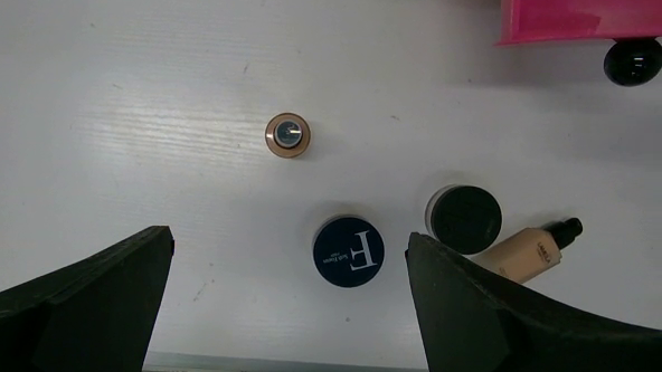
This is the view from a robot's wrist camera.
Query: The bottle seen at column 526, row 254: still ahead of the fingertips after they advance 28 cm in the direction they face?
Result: no
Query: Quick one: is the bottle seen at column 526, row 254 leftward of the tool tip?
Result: no
